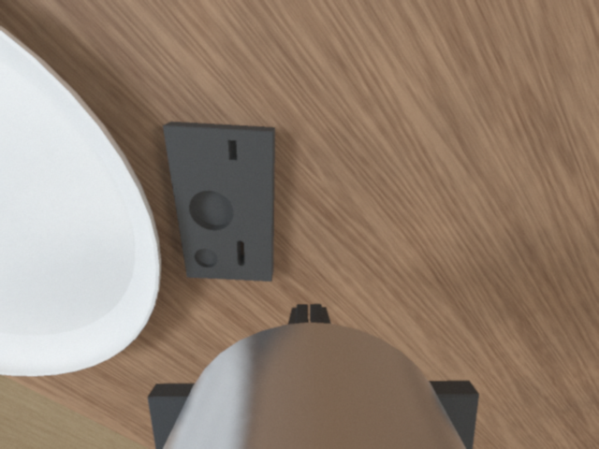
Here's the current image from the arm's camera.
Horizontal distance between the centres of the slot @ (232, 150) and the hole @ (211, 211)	3.9 cm
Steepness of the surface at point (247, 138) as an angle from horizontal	0 degrees
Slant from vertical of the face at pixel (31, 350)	60 degrees
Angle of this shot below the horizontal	61 degrees
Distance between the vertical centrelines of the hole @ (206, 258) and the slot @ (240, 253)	2.3 cm
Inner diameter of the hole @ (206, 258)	1.5 cm
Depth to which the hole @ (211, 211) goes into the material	0.7 cm
